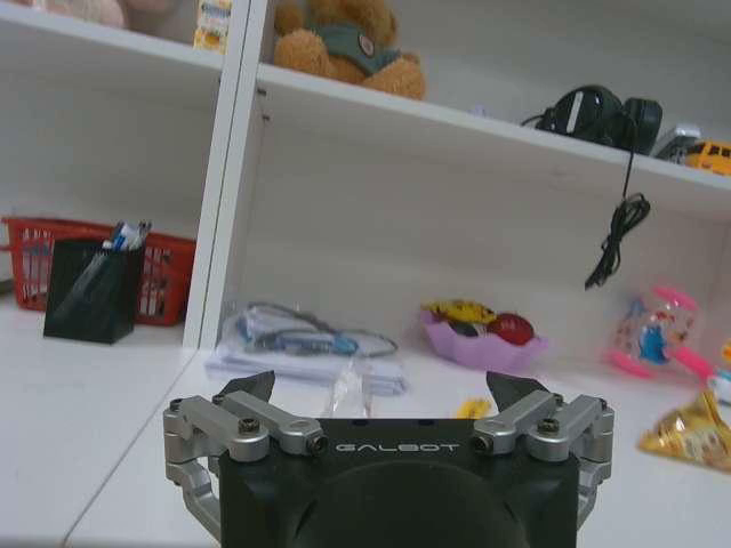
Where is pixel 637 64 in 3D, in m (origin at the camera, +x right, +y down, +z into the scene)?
(0.526, -0.408, 0.847)

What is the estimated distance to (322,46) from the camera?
1.775ft

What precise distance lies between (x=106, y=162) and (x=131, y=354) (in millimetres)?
391

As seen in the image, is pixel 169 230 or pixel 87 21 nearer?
pixel 87 21

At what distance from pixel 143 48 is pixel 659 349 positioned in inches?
36.91

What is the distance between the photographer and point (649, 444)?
46.0 cm

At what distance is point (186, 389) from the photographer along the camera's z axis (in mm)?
409

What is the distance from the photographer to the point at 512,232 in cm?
84.4

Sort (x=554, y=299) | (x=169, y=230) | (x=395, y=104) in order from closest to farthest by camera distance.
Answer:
(x=395, y=104) < (x=169, y=230) < (x=554, y=299)

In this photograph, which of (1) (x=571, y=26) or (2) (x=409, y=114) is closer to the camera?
(2) (x=409, y=114)

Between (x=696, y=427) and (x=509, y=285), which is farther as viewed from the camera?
(x=509, y=285)

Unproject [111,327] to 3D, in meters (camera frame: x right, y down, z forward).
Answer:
(-0.277, 0.054, 0.493)

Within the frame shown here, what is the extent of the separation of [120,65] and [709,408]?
0.769 metres

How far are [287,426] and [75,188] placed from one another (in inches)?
29.63

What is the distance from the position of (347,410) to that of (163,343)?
0.280m

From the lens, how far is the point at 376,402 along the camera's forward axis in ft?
1.555

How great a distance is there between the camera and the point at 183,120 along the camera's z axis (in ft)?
2.376

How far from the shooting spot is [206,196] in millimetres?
520

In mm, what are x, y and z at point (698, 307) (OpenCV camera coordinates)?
(711, 62, 940)

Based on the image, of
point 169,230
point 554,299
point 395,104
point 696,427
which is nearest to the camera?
point 696,427

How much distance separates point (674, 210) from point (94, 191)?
1053 mm

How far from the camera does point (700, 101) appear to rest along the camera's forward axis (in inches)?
34.67

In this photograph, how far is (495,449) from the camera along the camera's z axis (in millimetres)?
121
